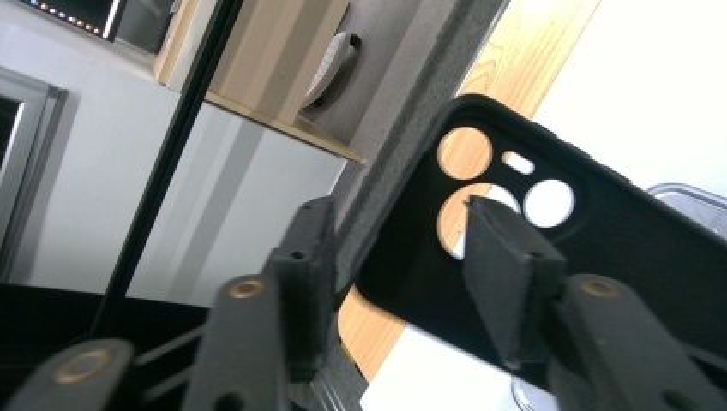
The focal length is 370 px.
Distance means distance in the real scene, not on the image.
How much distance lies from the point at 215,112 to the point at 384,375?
1021 mm

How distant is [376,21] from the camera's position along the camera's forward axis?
64.30 inches

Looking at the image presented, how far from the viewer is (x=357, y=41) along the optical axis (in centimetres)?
170.5

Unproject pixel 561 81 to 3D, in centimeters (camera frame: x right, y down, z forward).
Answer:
(13.2, -8.3, 24.7)

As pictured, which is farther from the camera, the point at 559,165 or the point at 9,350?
the point at 9,350

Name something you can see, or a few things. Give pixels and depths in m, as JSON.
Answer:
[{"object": "case", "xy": [600, 249], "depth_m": 0.124}]

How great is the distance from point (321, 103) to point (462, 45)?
2.690ft

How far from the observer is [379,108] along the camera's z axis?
1.464 m

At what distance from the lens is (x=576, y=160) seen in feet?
0.401

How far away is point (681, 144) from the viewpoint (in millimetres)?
189

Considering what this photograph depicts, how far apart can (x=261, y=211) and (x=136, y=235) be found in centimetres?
48.8

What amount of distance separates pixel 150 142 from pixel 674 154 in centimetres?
116.6

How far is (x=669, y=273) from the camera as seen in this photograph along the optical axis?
0.411 ft

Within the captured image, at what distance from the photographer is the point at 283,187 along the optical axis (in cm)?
132.9

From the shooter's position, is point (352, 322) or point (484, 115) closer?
point (484, 115)

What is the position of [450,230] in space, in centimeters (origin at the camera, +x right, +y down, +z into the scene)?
(6.6, 2.0, 28.9)

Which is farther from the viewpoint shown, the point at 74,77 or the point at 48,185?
the point at 48,185

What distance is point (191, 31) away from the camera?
0.981 meters
